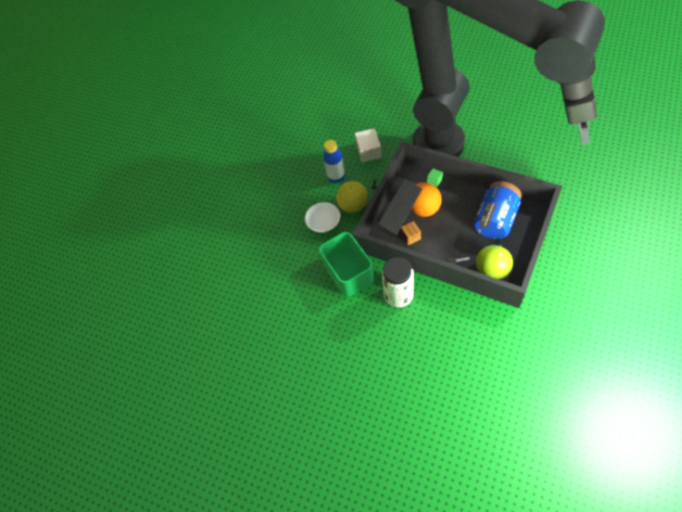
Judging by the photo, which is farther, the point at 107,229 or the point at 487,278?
the point at 107,229

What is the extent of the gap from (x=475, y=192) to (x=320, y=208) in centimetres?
39.3

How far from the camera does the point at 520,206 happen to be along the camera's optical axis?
134.1 centimetres

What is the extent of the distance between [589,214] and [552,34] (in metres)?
0.474

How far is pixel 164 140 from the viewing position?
5.219 ft

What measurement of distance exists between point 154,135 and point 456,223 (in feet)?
2.999

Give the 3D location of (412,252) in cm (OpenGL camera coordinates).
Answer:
(16.1, 0.7, -122.6)

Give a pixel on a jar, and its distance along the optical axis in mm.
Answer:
(498, 210), 1245 mm

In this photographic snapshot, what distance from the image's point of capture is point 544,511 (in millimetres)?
1010

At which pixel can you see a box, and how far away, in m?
(400,207), 1.214 m

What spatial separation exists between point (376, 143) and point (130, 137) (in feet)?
2.426

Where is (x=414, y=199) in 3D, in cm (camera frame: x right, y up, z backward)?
(16.3, 12.4, -121.1)

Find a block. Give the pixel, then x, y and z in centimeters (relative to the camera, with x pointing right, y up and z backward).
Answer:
(410, 233), at (16.6, 5.4, -129.7)

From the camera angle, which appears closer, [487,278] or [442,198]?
[487,278]

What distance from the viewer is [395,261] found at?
3.819ft

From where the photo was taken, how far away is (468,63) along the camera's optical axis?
1.610 metres

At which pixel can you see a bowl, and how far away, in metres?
[322, 217], 1.388 metres

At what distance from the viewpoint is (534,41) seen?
1.046 metres

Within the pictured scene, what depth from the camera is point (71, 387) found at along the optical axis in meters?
1.236

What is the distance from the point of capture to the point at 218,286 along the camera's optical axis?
1.326m
